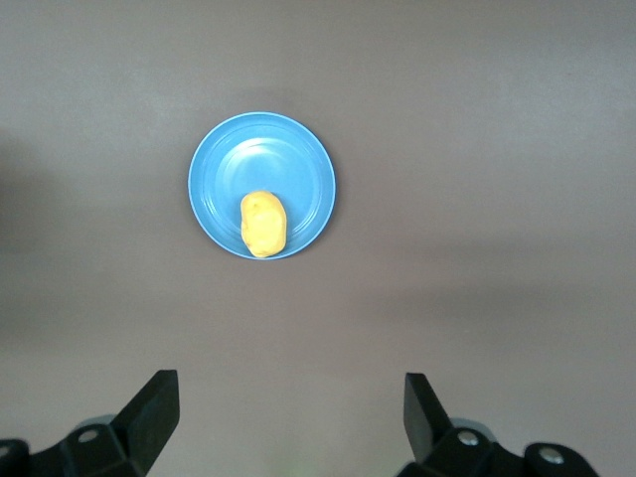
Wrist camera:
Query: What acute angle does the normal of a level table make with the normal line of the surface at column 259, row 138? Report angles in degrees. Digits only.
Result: 9
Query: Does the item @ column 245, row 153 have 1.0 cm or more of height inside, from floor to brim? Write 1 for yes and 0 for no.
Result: 1
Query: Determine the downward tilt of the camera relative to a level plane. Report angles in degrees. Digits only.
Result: 79
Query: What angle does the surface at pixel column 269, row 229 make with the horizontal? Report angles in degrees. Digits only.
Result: 14
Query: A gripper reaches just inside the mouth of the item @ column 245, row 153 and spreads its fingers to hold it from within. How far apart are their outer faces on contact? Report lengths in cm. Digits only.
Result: 18.9
